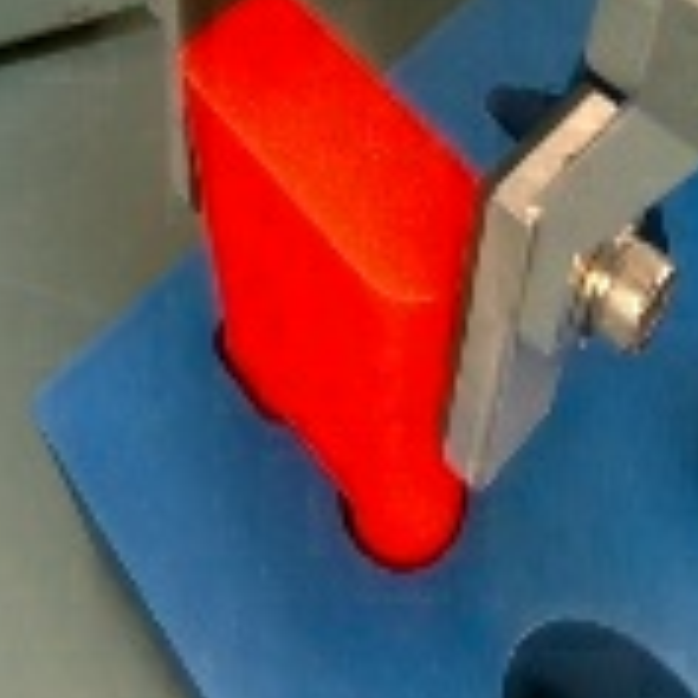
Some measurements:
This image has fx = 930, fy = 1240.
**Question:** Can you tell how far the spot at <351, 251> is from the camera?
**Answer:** 12.7 centimetres

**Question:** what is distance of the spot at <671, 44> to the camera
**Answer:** 10.2 centimetres

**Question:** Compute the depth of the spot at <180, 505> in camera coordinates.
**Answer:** 17.1 centimetres

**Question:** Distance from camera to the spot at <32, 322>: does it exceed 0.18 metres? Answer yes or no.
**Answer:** Yes

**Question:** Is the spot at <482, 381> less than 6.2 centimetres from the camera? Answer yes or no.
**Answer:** No

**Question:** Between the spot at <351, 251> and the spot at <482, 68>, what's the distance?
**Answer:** 11.3 centimetres

